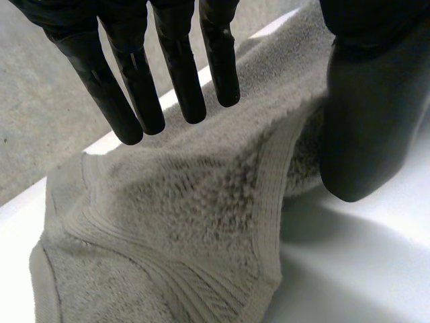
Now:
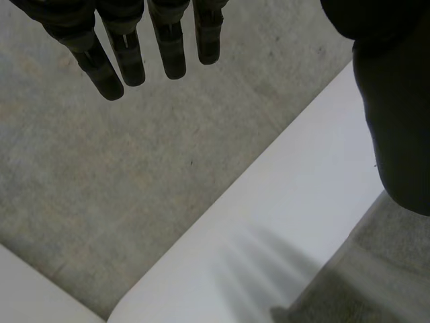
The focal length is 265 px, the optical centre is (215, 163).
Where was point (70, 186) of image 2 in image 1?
out of view
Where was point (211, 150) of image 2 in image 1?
[33, 130]
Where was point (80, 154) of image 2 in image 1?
out of view
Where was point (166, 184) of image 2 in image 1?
out of view
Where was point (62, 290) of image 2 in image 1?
out of view
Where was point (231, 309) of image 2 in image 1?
out of view
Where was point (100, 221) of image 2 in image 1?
out of view
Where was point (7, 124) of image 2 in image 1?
out of view
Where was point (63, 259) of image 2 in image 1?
out of view
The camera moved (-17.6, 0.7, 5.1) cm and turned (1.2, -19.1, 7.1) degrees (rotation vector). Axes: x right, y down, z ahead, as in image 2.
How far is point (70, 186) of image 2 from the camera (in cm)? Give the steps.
In image 1: out of view, so can't triangulate
Depth by eye ≈ 51.2 cm
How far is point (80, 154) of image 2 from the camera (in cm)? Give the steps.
In image 1: out of view, so can't triangulate
Depth by eye ≈ 51.2 cm
